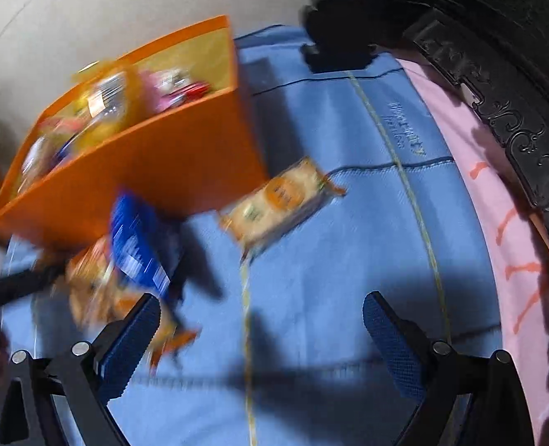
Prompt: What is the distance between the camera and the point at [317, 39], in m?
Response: 0.267 m

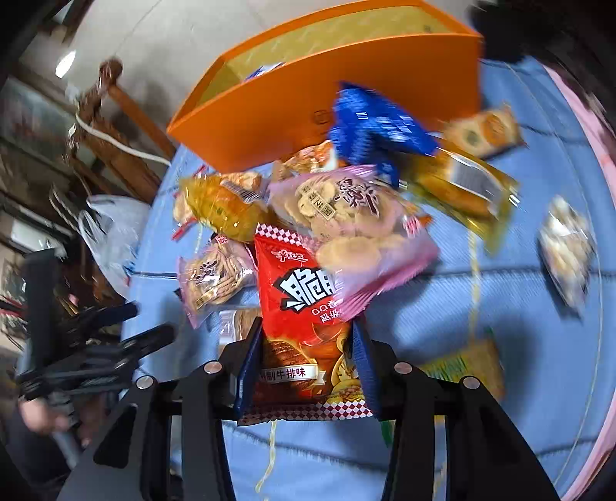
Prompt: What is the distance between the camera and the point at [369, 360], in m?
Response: 0.080 m

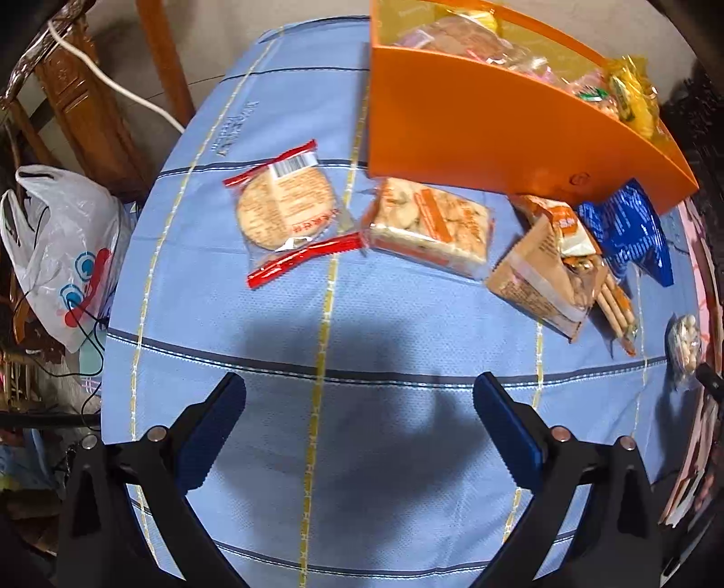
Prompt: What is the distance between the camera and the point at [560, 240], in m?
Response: 0.170 m

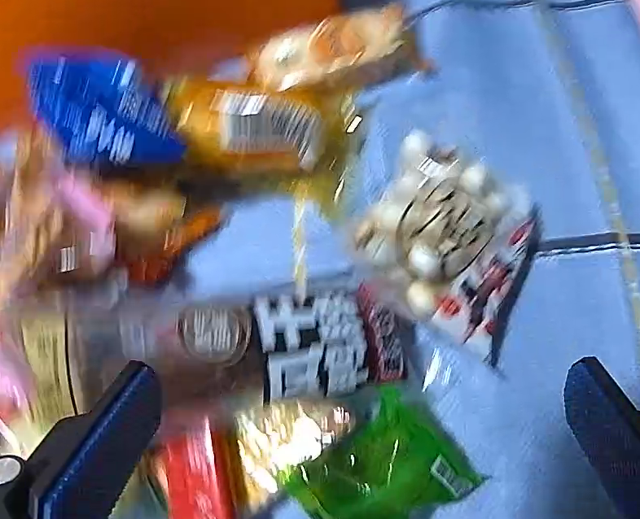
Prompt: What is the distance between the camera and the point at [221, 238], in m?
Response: 0.249 m

